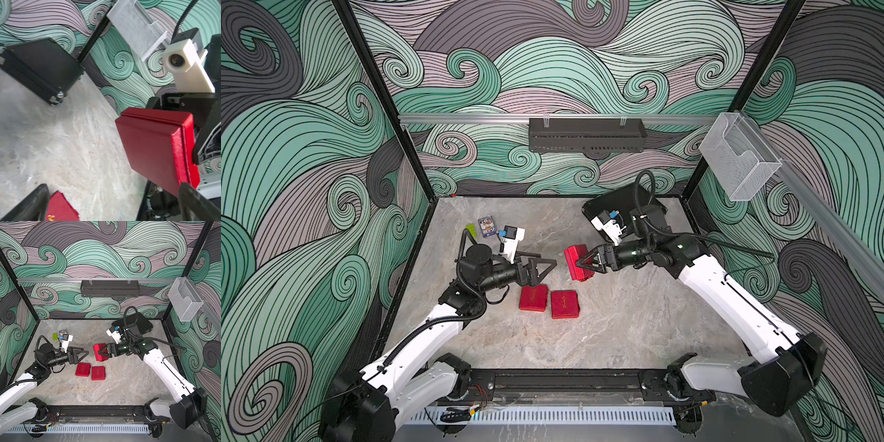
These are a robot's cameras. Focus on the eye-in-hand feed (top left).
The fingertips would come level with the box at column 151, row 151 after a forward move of 5.1 cm.
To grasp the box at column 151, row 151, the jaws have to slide right.
